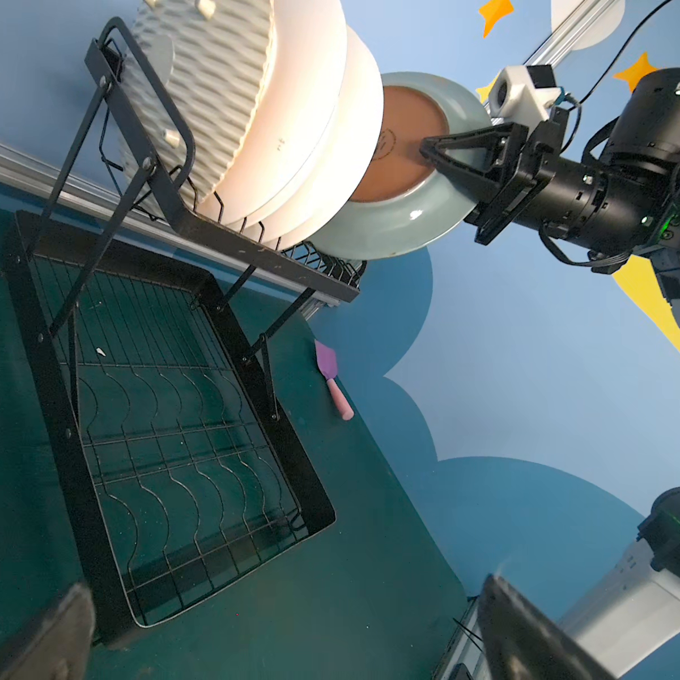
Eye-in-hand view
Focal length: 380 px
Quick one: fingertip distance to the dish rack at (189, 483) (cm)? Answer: 36.1cm in a straight line.
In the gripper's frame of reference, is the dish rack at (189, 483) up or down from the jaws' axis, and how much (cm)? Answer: It's 20.8cm down.
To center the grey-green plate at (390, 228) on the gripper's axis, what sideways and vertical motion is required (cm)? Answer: Shift 10.2cm right and 4.3cm up.
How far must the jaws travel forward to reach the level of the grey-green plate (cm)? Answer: Looks like 30.9cm.
